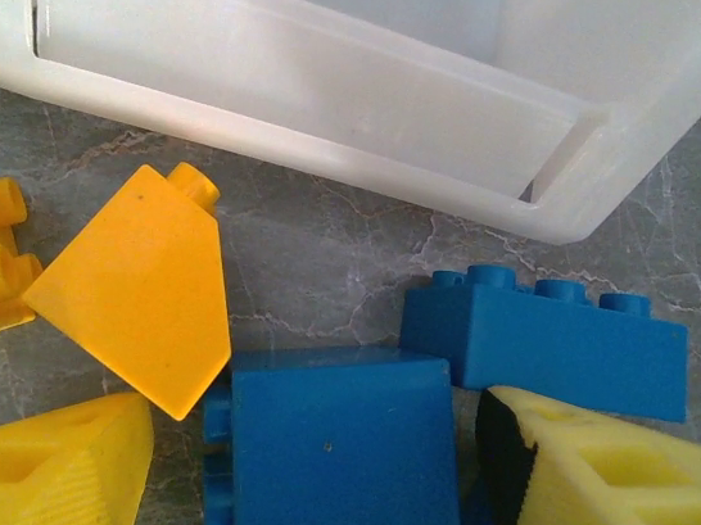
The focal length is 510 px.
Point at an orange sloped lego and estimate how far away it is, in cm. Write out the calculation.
Location: (143, 292)
Edges: (100, 361), (215, 213)
Size in pixels = √((215 - 100)² + (361 - 213)²) = 187 px
True size ≈ 3.0 cm
Distance from the camera = focal length × true size / size in pixels = 510 × 3.0 / 187 = 8.2 cm
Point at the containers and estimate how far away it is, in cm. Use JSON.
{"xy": [322, 86], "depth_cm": 8.5}
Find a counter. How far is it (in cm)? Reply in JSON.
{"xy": [322, 241], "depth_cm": 12.0}
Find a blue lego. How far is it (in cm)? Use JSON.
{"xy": [335, 447], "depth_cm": 8.3}
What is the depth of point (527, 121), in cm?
9.0
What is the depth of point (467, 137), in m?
0.091
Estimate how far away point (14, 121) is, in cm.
11.0
